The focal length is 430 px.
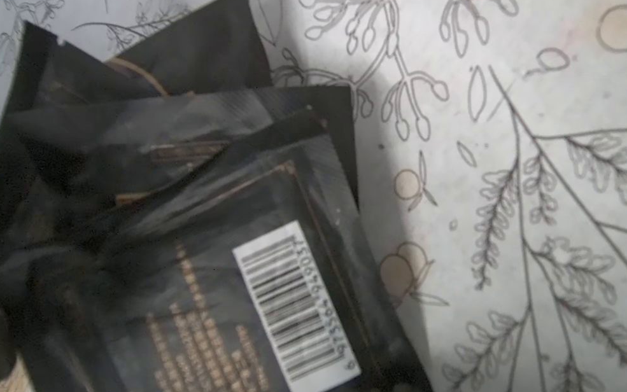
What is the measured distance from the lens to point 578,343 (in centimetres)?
7.9

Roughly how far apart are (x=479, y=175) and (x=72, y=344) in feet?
0.327

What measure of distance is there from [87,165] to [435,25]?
0.292 ft

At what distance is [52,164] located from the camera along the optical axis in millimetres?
115

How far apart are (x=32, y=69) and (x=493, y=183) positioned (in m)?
0.121

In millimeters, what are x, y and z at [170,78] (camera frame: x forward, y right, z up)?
(122, -37, 30)

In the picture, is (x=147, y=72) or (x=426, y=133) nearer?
(x=426, y=133)

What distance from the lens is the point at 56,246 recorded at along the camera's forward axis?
112 mm

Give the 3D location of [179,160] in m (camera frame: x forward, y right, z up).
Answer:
(0.105, -0.030, 0.008)

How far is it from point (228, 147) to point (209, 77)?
0.028 metres

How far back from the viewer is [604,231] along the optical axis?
0.076m

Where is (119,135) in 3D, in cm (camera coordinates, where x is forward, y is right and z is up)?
(10.8, -4.4, 1.4)

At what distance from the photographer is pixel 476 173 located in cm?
9.1

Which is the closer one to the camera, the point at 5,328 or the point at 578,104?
the point at 578,104

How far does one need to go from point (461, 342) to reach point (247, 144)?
62mm

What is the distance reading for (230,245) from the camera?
9.9cm

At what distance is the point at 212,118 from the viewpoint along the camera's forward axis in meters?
0.101

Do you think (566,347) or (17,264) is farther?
(17,264)

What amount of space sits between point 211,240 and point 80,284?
0.110ft

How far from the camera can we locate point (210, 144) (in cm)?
10.2

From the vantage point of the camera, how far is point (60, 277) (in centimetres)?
11.1
